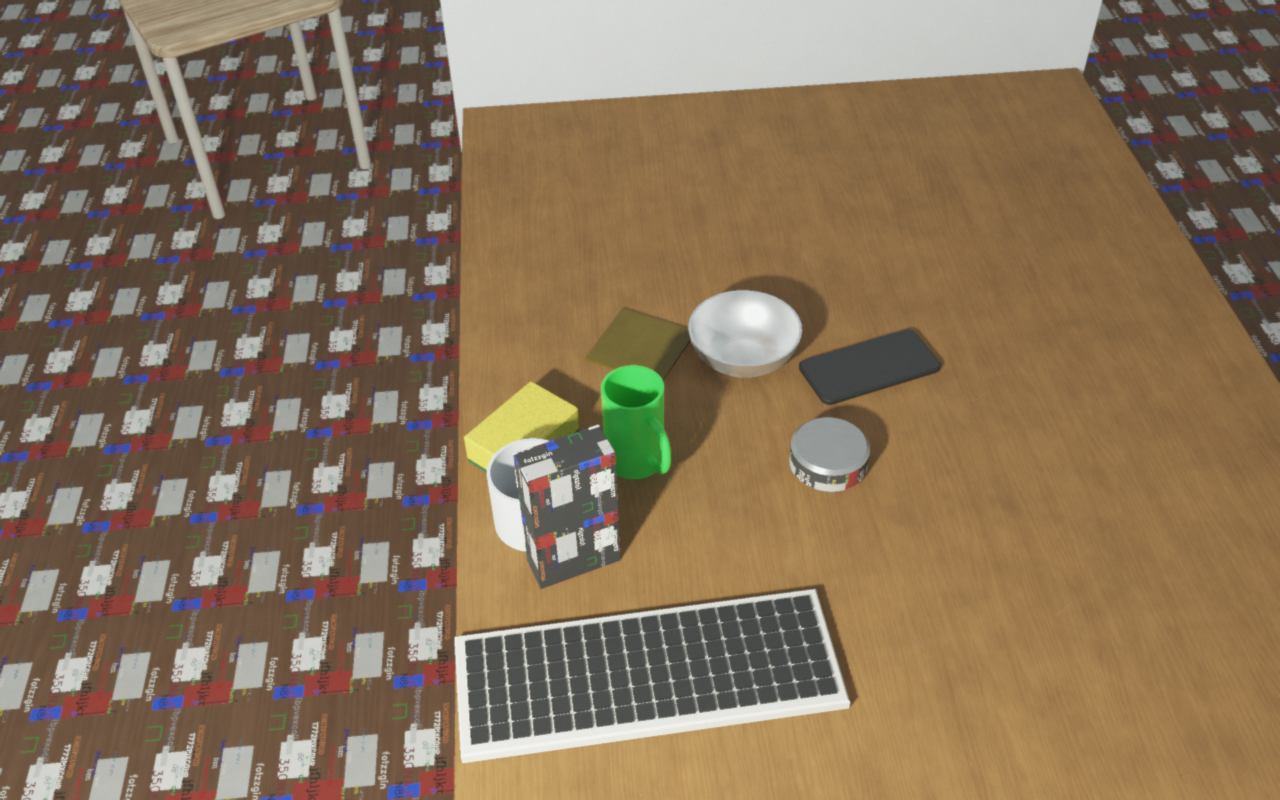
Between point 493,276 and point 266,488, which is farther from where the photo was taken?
point 266,488

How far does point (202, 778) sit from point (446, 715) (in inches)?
15.46

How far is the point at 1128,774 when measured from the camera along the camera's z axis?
112.5cm

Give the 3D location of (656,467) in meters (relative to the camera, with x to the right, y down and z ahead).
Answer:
(0.018, 0.072, 1.349)

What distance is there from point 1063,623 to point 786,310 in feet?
1.593

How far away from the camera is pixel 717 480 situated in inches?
54.19

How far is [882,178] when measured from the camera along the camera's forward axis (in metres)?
1.762

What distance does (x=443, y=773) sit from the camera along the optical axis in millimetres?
2012

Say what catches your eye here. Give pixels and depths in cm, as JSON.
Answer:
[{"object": "mug", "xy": [636, 425], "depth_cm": 132.0}, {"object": "can", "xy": [829, 454], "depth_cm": 135.3}]

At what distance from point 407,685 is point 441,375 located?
2.455 ft

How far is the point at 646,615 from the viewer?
48.69 inches

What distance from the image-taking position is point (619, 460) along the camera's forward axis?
136.4 centimetres

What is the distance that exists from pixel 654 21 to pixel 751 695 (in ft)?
3.486

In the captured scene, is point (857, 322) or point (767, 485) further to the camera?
point (857, 322)

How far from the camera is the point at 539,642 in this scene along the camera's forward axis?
1.213 metres

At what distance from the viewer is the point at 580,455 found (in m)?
1.182

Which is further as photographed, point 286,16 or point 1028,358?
point 286,16

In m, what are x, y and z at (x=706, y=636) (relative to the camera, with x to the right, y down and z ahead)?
(0.064, 0.227, 1.215)
